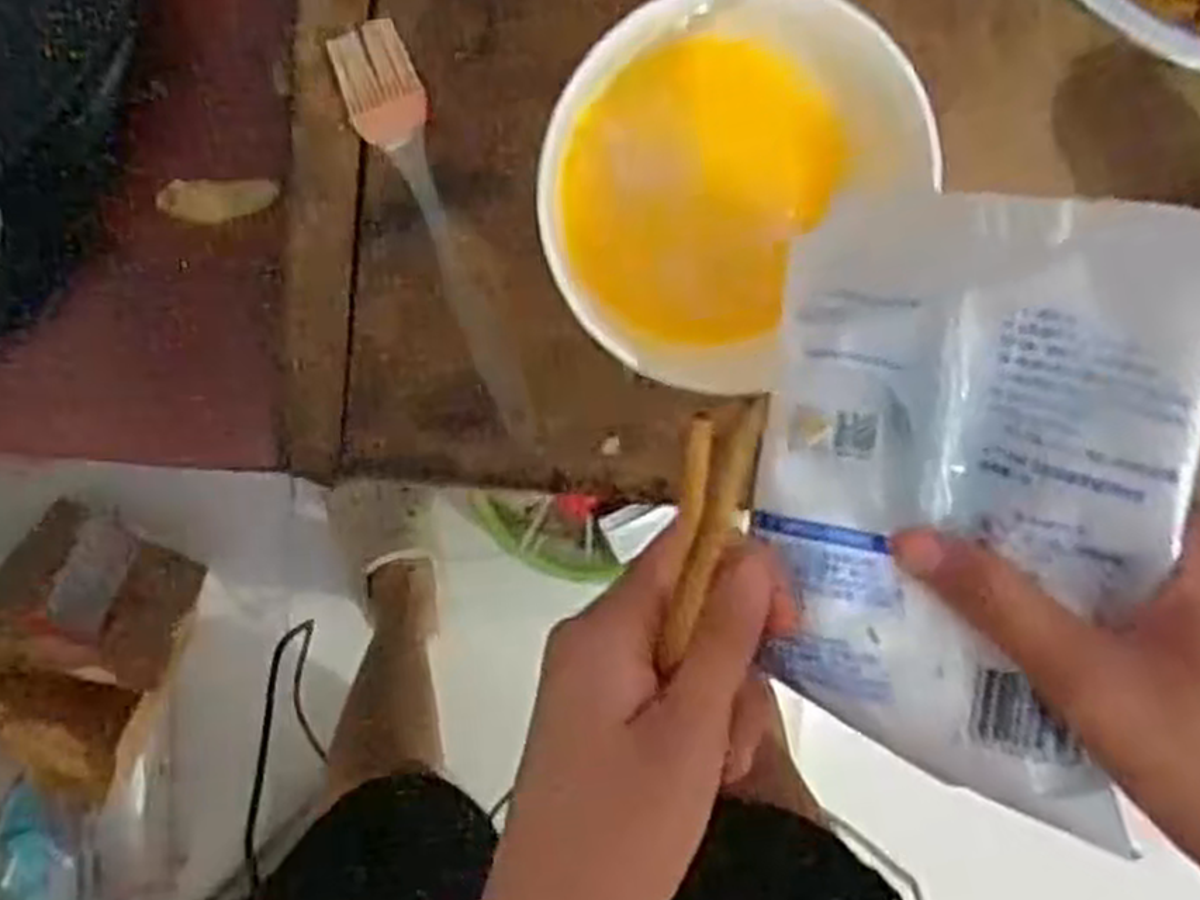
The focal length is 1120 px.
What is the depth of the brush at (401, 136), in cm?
40.9
